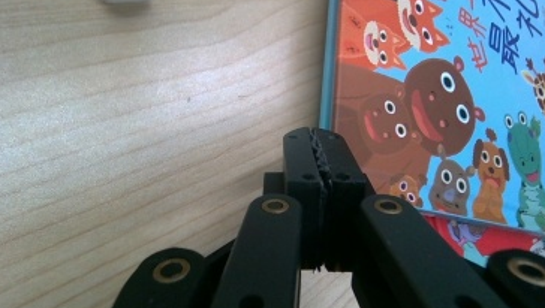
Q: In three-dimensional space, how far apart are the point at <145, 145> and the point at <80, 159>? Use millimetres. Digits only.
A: 18
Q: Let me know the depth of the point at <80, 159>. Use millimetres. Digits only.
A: 93
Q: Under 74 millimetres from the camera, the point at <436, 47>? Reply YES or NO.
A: NO
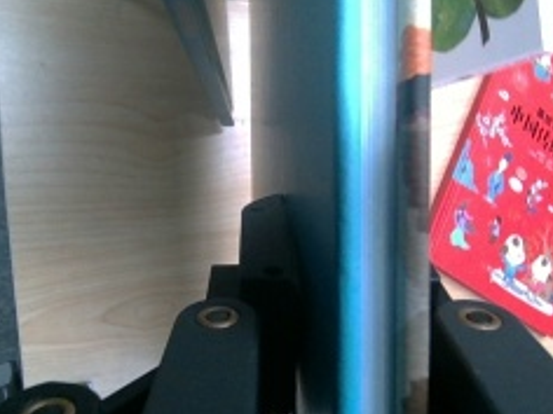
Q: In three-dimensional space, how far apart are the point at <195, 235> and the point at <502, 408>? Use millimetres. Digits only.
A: 286
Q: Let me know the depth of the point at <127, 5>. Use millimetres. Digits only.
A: 318
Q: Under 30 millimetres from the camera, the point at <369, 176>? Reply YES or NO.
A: NO
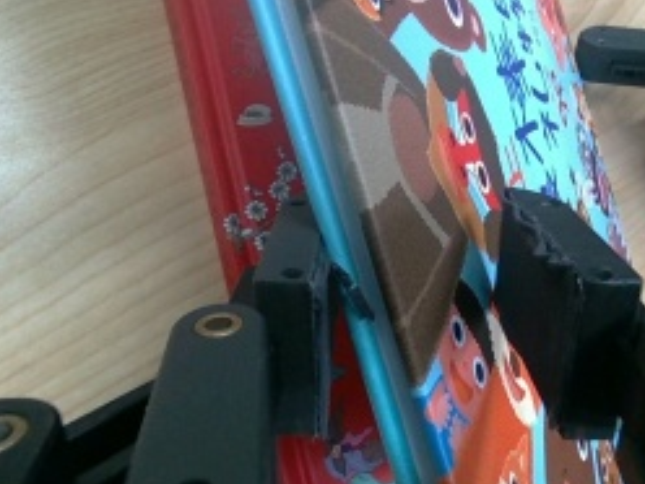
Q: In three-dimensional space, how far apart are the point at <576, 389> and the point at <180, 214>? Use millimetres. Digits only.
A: 133
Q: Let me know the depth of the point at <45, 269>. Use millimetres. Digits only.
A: 161
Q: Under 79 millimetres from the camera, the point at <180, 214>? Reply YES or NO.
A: NO
